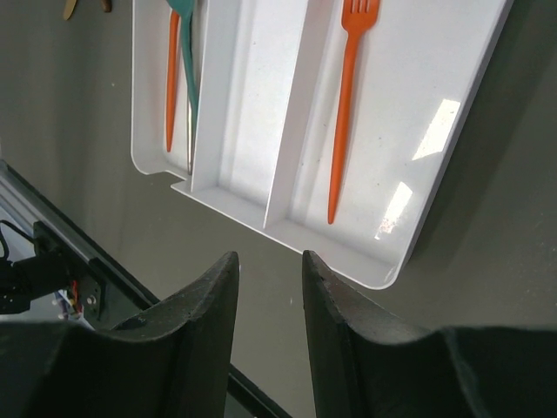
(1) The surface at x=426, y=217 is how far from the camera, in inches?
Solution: Close to 8.8 inches.
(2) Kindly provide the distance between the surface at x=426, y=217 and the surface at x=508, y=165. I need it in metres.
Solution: Just about 0.055 metres.
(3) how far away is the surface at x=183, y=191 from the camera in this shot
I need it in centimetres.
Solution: I'd say 29.8 centimetres.
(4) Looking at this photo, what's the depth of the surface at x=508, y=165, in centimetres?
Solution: Roughly 19.5 centimetres.
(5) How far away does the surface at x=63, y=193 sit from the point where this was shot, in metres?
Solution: That's 0.503 metres.
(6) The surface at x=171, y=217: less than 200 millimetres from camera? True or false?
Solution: False.
